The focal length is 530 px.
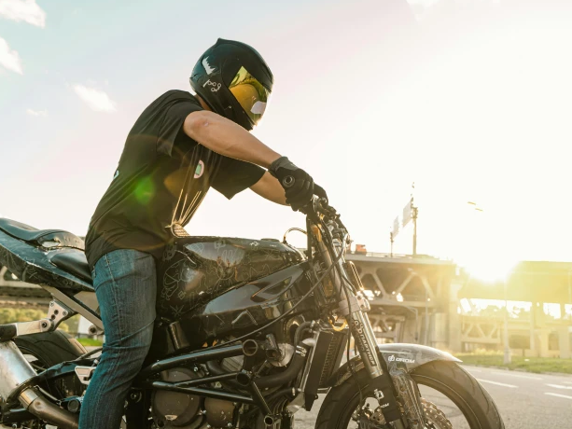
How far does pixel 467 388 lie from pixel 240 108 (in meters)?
1.77

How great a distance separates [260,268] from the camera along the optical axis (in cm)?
249

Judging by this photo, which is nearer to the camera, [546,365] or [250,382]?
[250,382]

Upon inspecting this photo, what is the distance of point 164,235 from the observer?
2539 mm

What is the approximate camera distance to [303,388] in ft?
7.61

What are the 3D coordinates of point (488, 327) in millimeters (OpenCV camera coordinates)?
(30490, 17079, 77616)

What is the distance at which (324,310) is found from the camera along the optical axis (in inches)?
96.7

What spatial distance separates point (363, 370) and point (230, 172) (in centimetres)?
134

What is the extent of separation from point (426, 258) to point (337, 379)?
170 ft

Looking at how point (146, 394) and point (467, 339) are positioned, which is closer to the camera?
point (146, 394)

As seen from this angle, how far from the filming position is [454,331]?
52323mm

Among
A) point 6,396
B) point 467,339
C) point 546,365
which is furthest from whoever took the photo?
point 467,339

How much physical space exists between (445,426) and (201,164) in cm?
168

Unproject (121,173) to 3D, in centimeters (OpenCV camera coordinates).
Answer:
(-78, -19, 257)

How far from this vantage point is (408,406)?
2.29 m

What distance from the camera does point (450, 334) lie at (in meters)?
52.2

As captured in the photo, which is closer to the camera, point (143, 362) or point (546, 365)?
point (143, 362)

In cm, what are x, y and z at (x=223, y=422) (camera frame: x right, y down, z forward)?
(-28, 95, 241)

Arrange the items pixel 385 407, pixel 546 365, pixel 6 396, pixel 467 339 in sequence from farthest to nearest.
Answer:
pixel 467 339 → pixel 546 365 → pixel 6 396 → pixel 385 407

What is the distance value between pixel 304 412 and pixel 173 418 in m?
3.79

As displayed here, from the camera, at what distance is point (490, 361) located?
33214mm

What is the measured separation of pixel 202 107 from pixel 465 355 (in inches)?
1787

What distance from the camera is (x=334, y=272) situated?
7.98ft
